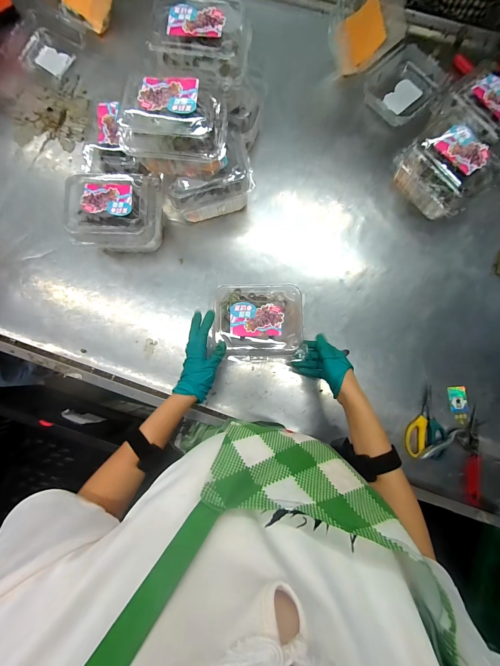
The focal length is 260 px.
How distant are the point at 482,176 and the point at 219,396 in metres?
0.710

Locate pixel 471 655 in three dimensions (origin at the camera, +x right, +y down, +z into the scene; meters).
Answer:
(0.147, 0.215, 0.177)

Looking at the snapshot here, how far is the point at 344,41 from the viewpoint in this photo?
0.639m

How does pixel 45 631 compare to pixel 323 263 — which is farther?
pixel 323 263

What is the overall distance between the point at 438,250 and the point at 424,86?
451 mm

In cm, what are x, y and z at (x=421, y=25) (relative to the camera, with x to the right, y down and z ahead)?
(45.5, -81.4, 70.2)

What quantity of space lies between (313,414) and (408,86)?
84.9 cm

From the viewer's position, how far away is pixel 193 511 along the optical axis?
0.621 ft

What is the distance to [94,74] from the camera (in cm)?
68.8

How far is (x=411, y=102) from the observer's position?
66.3 centimetres

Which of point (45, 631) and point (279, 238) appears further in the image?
point (279, 238)

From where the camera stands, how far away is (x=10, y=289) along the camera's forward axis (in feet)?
1.958

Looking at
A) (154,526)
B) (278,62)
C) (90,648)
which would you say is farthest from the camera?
(278,62)

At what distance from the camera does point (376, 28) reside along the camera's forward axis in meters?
0.653

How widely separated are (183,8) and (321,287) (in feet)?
1.782

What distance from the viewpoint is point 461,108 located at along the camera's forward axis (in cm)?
57.0

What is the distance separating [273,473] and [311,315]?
398mm

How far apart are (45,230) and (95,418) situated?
1.534 ft

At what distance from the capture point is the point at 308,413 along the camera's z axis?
55.1cm

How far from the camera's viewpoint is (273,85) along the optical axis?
0.688 metres

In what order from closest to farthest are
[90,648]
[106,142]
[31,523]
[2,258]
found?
[90,648], [31,523], [106,142], [2,258]

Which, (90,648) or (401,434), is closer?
(90,648)

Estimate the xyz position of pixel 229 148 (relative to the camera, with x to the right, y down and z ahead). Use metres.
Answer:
(-0.040, -0.361, 0.518)
